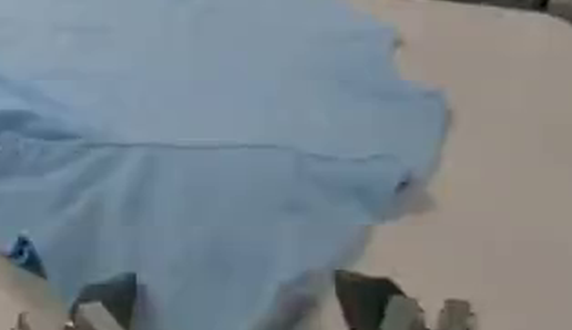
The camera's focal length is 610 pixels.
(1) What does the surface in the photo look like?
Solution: A plain, pale beige surface
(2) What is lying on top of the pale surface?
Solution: A light blue cloth garment
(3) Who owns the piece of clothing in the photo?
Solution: Can't tell from the photo
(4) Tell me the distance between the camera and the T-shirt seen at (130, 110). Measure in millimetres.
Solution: It's about 334 mm away.
